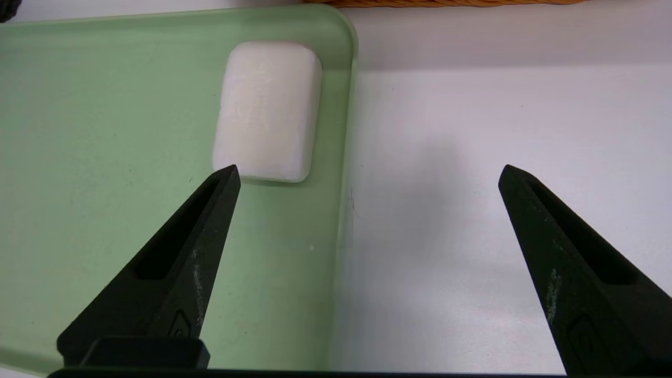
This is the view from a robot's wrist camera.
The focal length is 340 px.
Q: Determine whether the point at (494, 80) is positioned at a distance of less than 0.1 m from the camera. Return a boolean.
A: false
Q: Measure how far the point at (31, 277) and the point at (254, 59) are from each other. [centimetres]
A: 23.9 cm
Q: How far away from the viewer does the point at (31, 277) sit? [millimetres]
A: 259 mm
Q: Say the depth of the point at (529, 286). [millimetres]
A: 192 mm
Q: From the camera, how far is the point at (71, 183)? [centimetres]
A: 26.7 cm
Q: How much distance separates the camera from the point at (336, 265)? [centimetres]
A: 21.5 cm
